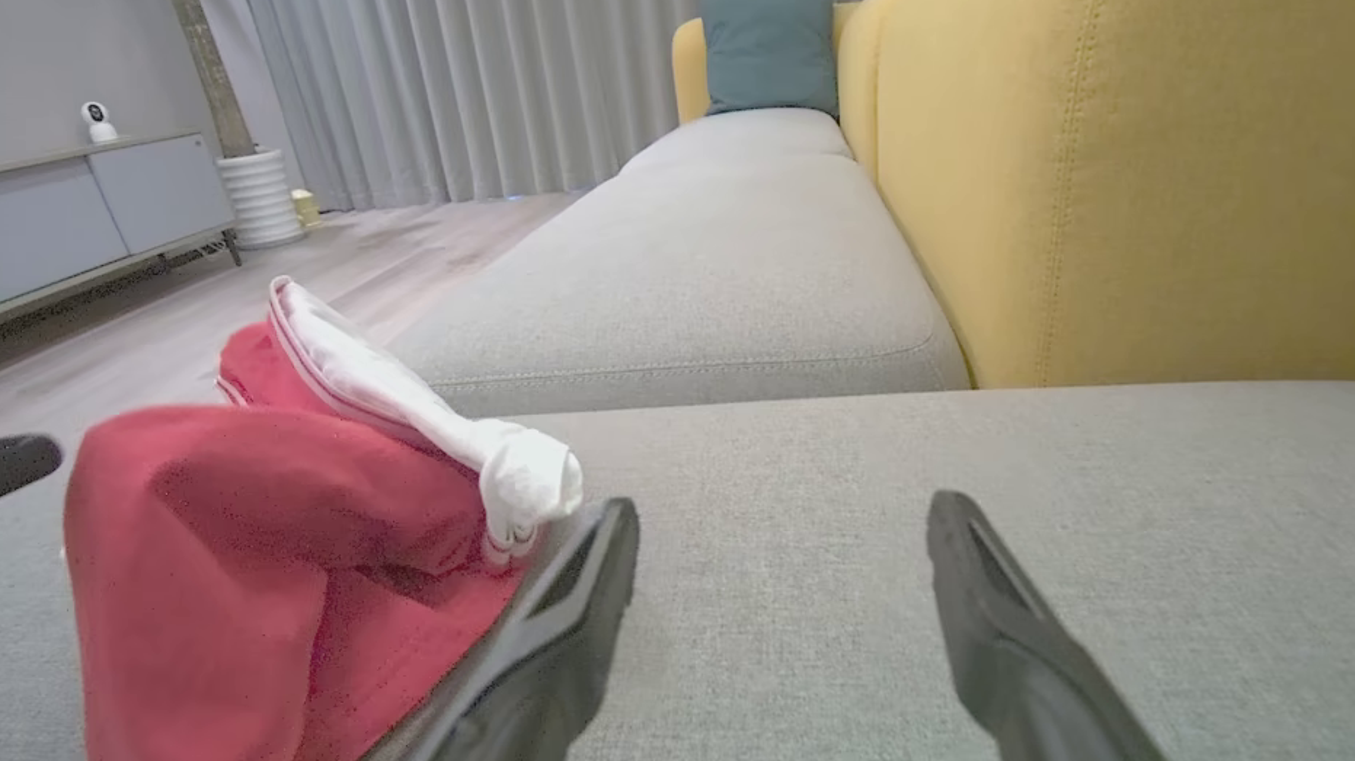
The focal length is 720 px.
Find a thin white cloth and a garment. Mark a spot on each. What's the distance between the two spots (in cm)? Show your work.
Thin white cloth: pixel (360, 379), depth ≈ 25.7 cm
Garment: pixel (296, 579), depth ≈ 21.0 cm
Difference across the image ≈ 6.5 cm
Depth difference = 25.7 - 21.0 = 4.7 cm
Distance = sqrt(difference across the image^2 + depth difference^2) = sqrt(6.5^2 + 4.7^2) = 8.0 cm
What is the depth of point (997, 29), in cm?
54.6
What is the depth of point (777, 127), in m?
1.942
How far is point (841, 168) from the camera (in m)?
1.311
